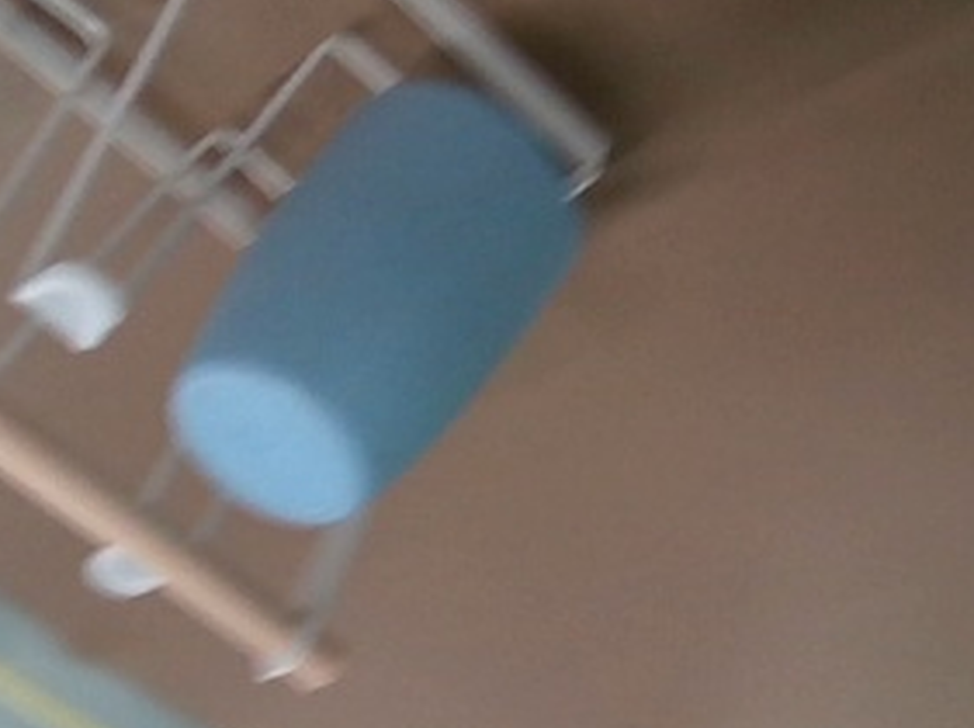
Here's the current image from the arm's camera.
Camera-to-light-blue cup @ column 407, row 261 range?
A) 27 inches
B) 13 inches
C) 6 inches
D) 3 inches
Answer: B
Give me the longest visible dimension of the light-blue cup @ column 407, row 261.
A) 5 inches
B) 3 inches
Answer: A
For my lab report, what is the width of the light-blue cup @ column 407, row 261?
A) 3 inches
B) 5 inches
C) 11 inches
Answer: A
